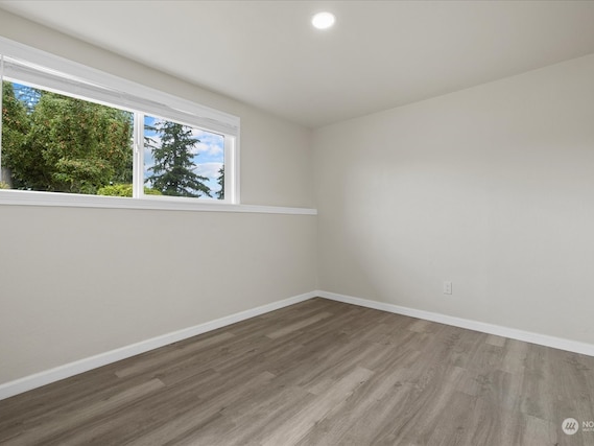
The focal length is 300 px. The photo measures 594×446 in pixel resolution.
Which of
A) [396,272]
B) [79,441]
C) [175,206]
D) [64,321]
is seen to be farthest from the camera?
[396,272]

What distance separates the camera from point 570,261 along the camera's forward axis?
2.30m

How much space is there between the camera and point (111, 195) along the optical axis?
240cm

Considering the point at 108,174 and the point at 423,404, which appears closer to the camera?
the point at 423,404

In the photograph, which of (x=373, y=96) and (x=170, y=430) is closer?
(x=170, y=430)

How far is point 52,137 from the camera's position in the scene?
217cm

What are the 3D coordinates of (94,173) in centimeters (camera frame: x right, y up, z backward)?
(-150, 36, -233)

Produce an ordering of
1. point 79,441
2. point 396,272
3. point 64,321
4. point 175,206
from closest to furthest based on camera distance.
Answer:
point 79,441, point 64,321, point 175,206, point 396,272

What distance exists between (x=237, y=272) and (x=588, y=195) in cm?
307

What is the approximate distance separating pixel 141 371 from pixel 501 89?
12.0 feet

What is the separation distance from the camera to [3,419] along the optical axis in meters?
1.66

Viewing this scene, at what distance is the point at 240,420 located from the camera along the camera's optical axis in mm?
1607

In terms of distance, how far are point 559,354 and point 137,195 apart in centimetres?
354

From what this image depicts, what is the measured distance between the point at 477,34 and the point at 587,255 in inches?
72.0

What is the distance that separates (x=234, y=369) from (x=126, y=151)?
188cm

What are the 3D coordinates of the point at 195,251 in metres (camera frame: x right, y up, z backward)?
(-0.92, -0.26, -2.82)

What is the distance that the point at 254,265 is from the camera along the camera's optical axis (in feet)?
11.0

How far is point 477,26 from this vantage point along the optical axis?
193 centimetres

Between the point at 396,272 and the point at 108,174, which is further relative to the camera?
the point at 396,272

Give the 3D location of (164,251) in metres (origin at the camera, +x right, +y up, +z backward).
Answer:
(-1.10, -0.24, -2.60)

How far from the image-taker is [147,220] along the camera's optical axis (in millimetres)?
2501

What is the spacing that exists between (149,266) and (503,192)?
10.1 feet

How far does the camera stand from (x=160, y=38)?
7.04ft
